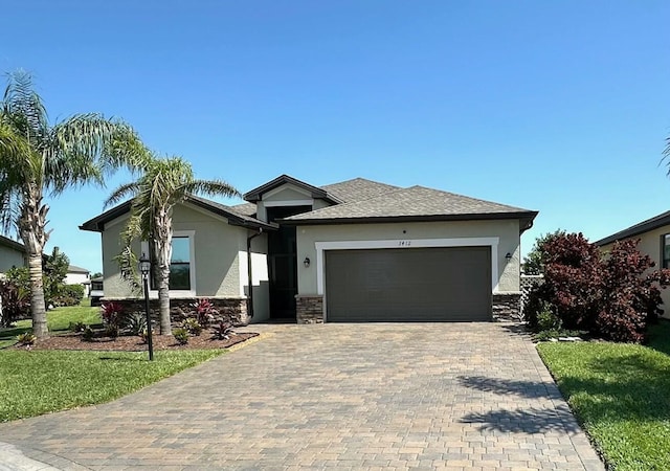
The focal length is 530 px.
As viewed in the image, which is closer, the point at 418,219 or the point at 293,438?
the point at 293,438

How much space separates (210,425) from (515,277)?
1188 cm

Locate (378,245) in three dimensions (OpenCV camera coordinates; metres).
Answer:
(1.37, 0.31, 16.61)

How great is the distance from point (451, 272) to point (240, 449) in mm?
11959

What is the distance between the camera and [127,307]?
56.0ft

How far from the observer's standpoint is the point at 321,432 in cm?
591

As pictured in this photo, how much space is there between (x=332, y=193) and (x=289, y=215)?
285 cm

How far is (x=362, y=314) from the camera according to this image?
16.9m

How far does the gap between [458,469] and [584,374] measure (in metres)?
4.53

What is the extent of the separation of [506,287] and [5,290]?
17.6 metres

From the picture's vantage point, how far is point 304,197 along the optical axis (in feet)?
61.7

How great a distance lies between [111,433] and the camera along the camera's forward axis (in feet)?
20.0

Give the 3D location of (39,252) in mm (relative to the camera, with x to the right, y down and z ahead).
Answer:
(-7759, 453, 13812)

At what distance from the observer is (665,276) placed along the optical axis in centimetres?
1217

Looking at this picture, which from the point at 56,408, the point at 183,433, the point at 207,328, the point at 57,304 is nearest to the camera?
the point at 183,433

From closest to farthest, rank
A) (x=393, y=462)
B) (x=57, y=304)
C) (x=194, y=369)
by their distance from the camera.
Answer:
(x=393, y=462) → (x=194, y=369) → (x=57, y=304)

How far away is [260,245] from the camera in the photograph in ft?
60.7

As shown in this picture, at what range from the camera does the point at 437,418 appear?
20.7ft

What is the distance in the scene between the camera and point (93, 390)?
8.16 meters

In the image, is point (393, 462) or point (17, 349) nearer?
point (393, 462)

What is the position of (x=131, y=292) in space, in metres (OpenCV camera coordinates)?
(-6.61, 1.85, 17.08)

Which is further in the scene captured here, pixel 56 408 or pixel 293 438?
pixel 56 408

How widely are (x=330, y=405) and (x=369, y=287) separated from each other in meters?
9.93
